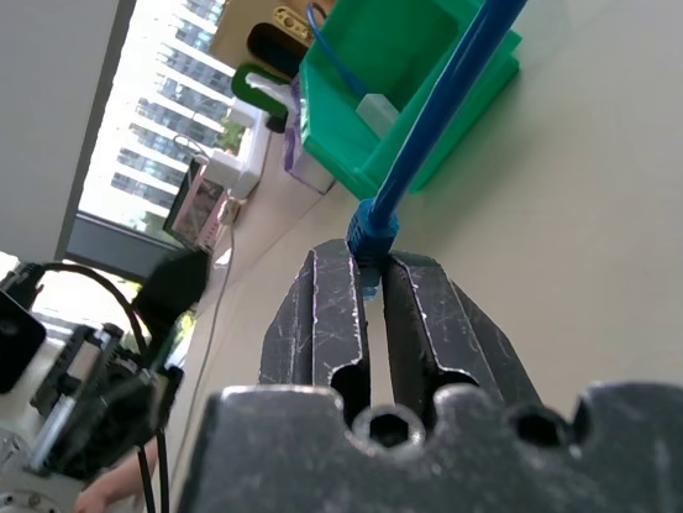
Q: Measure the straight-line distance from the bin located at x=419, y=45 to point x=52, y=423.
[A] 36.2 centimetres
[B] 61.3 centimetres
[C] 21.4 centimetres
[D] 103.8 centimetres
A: A
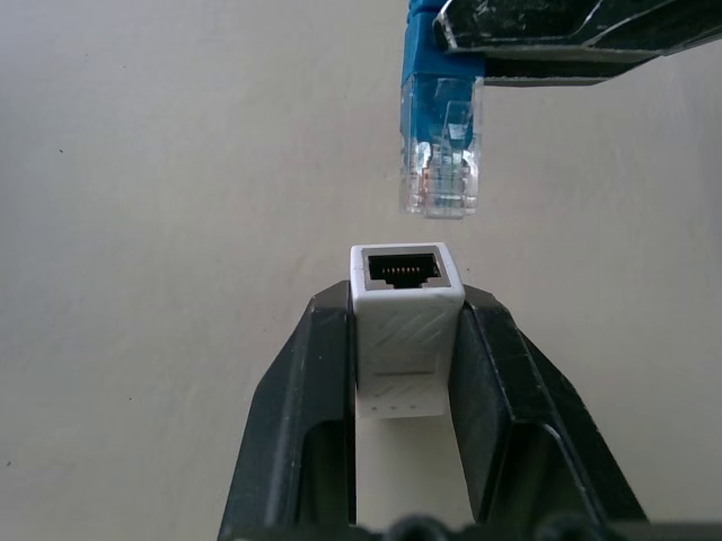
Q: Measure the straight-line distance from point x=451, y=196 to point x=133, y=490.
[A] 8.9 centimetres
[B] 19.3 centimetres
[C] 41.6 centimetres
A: A
